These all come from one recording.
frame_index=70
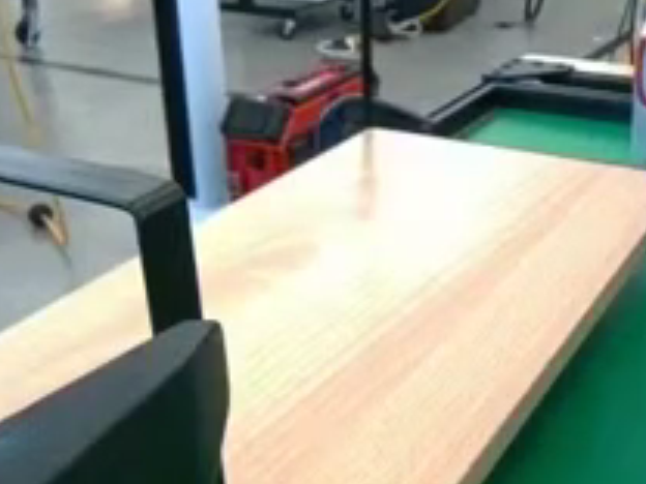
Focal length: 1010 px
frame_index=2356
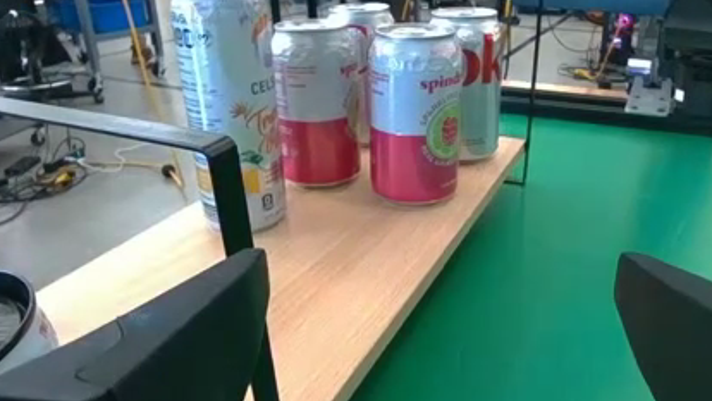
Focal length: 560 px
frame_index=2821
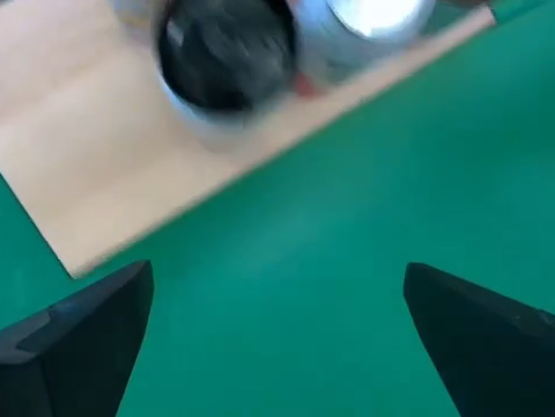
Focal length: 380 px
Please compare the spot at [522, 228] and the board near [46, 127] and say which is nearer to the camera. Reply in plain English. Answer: The board near [46, 127] is nearer.
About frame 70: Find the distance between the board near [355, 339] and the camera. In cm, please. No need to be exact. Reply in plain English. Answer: Its depth is about 39cm.
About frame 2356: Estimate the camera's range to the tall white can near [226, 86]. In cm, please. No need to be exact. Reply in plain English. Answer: Around 33cm.
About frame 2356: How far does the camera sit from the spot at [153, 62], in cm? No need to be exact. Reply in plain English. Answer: 407cm or so.
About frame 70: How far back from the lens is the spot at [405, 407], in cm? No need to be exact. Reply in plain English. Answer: It's about 35cm away.
